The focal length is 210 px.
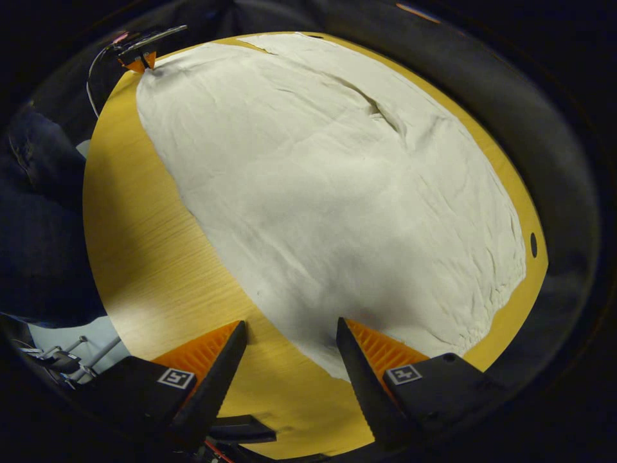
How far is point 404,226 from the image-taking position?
0.156 meters

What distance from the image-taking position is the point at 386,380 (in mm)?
62

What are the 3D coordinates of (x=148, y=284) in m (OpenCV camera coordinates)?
(-0.132, 0.050, 0.127)

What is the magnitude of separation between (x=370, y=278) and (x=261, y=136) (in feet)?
0.536

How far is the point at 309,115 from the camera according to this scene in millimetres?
174

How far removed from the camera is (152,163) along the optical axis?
146 millimetres

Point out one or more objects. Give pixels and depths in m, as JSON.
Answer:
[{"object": "table", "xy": [146, 256], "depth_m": 0.131}, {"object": "trousers", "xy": [327, 193], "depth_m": 0.155}]

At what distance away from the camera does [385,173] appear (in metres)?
0.164

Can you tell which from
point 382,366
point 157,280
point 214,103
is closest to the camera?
point 382,366

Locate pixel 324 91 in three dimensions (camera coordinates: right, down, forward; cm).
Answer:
(2.4, -18.5, 18.6)

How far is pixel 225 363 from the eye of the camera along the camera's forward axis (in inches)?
3.19

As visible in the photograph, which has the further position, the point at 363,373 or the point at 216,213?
the point at 216,213

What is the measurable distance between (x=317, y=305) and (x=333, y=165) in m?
0.124

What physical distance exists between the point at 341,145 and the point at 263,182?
80 millimetres

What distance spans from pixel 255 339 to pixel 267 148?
177 millimetres

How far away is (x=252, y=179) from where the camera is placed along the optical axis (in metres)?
0.152

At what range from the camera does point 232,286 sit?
0.137m

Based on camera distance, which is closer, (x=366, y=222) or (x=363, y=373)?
(x=363, y=373)
